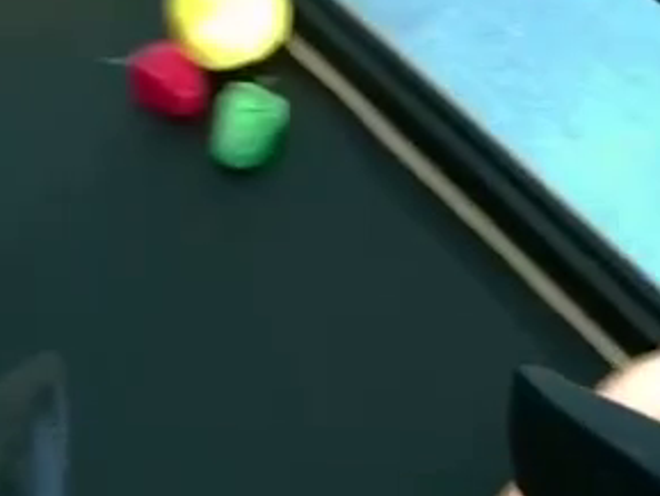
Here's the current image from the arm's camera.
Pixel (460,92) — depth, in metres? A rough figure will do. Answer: roughly 1.44 m
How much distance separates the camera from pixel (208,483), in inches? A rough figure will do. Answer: roughly 11 in
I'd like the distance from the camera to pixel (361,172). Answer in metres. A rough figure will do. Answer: roughly 0.35 m
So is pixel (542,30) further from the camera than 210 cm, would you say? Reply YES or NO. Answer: NO
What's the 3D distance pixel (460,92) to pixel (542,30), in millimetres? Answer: roughly 244 mm
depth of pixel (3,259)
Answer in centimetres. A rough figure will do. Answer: roughly 31 cm
